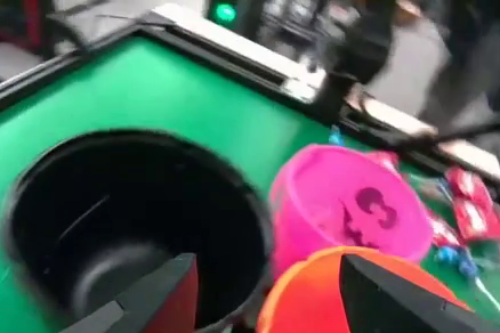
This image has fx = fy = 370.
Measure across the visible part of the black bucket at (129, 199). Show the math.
Actual size ≈ 16.9 cm
Edges: (3, 212), (271, 251)
Size in pixels = sqrt((271 - 3)^2 + (251 - 212)^2) = 271 px
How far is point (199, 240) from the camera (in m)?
0.351
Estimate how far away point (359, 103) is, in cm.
68.5
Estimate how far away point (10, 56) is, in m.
1.914
